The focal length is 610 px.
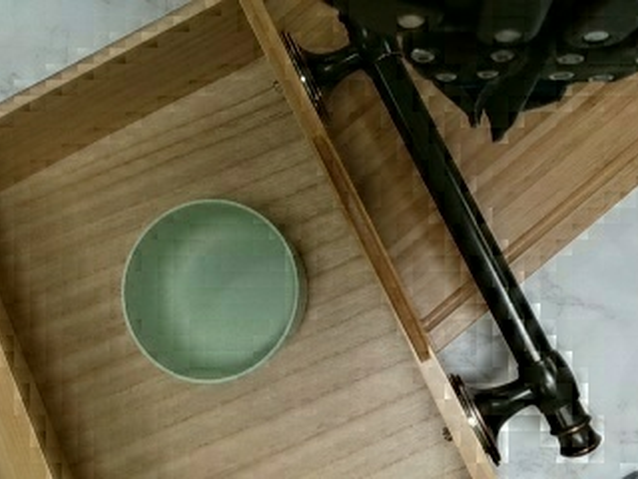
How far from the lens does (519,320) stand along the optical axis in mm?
347

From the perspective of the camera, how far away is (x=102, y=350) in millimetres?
446

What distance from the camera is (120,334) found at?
44.5 cm

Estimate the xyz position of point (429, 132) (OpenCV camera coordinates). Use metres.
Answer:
(0.067, -0.065, 0.368)

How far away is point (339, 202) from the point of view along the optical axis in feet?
1.127

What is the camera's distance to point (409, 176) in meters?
0.437

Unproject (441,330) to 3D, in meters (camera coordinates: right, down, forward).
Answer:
(0.087, 0.064, 0.430)

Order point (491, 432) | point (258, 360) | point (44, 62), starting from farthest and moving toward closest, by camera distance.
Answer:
point (44, 62), point (258, 360), point (491, 432)

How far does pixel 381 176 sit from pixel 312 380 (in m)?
0.151

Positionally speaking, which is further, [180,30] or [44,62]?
[44,62]

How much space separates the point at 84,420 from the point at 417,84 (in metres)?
0.332

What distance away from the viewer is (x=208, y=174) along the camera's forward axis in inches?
17.45

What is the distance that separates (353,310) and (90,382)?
191mm

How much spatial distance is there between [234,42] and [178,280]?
0.542ft

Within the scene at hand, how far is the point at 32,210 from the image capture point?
0.459m

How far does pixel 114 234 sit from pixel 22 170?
77 mm

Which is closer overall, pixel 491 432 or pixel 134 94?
pixel 491 432

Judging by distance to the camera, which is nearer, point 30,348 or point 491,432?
point 491,432

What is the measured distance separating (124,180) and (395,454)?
0.268m

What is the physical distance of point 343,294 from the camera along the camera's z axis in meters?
0.422

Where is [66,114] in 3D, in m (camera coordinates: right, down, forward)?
(-0.161, -0.080, 0.408)

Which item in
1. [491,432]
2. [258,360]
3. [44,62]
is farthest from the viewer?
[44,62]

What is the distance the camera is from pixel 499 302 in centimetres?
35.1
